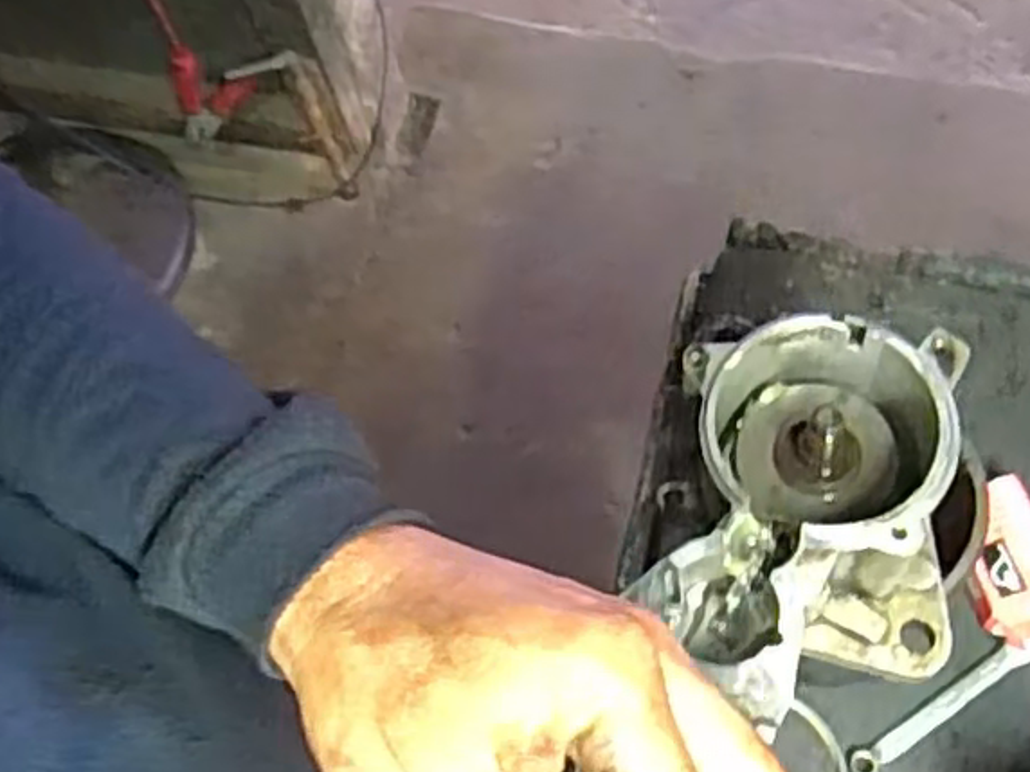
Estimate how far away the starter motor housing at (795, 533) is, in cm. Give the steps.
Edge pixels: (776, 318), (773, 737)
Actual span ~ 15.5 cm
Span in the image = sqrt((776 - 773)**2 + (737 - 318)**2) = 419 px
Focal length ~ 1130 px
Distance from the camera = focal length * actual span / span in the image = 1130 * 15.5 / 419 = 41.8 cm
